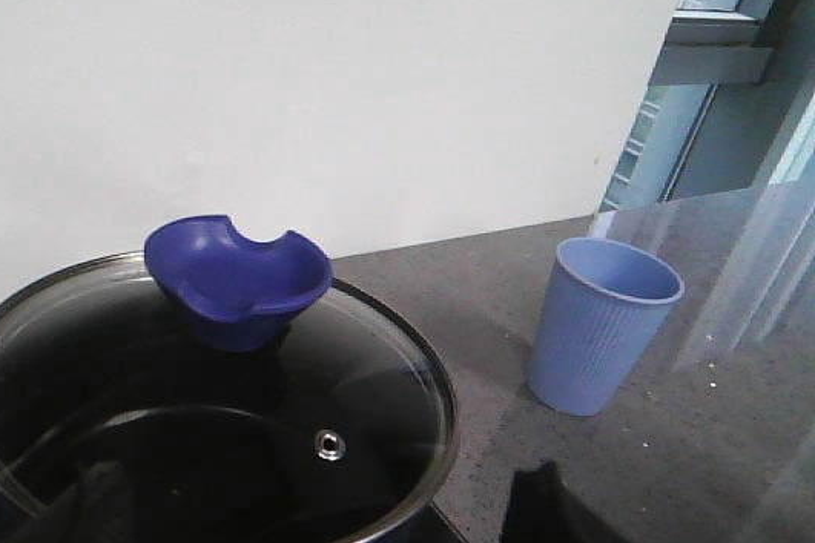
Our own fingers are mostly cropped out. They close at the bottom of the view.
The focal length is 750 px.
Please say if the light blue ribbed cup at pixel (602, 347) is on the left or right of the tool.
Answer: Right
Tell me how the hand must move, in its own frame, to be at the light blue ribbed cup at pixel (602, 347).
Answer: 183 mm right, 124 mm down and 348 mm forward
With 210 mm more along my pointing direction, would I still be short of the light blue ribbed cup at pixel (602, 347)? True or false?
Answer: True
